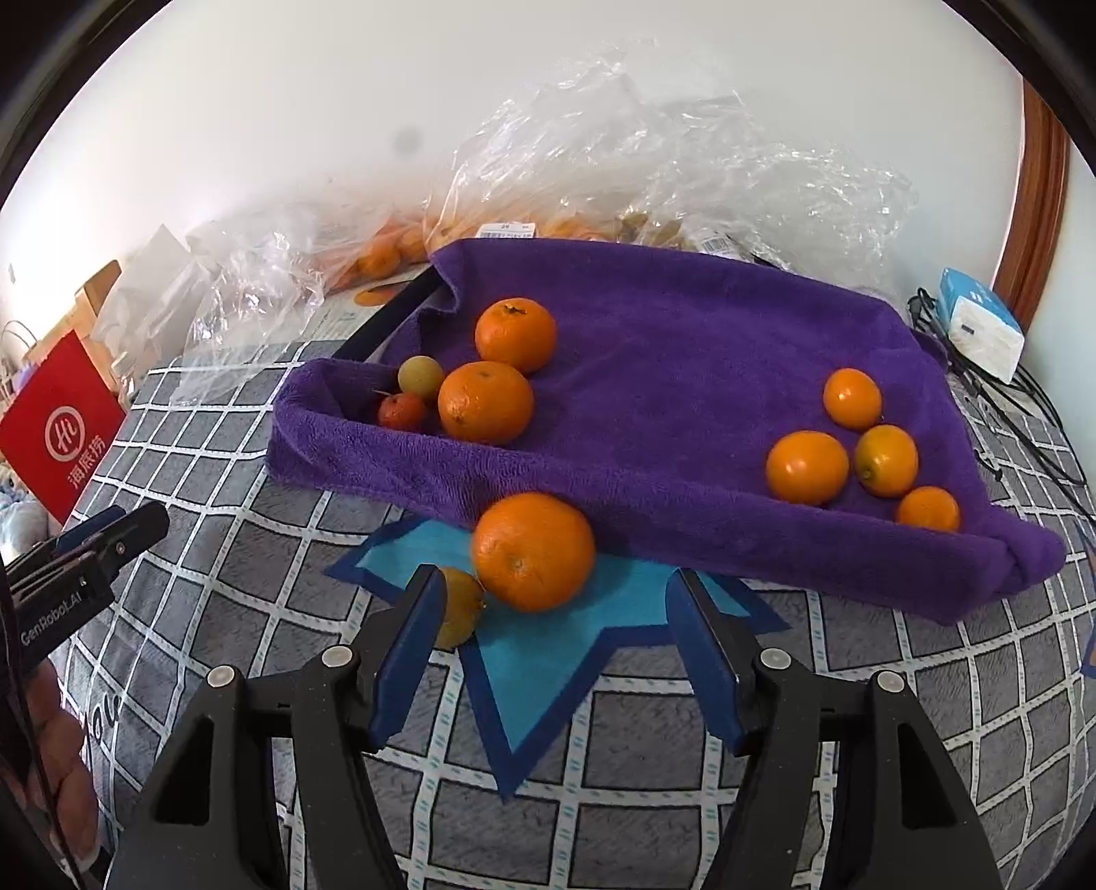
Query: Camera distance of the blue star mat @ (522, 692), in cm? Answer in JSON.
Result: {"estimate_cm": 12}
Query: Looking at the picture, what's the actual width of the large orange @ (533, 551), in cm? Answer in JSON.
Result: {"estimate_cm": 4}
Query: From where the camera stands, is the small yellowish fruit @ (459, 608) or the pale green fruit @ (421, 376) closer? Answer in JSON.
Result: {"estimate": "small yellowish fruit"}
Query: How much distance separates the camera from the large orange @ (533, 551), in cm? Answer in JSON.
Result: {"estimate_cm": 12}
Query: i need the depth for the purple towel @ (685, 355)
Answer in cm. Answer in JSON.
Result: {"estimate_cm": 22}
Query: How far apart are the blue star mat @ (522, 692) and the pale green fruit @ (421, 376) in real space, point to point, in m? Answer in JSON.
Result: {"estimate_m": 0.15}
